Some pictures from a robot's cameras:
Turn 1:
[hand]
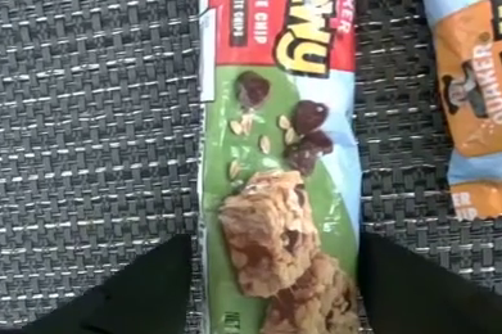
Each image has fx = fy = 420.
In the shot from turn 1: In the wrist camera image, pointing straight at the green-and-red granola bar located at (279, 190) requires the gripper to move up.
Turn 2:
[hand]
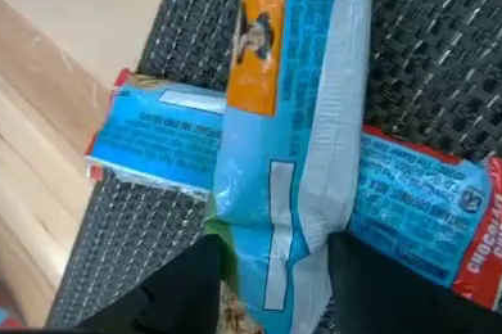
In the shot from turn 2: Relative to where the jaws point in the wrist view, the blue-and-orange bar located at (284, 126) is 4 centimetres up.
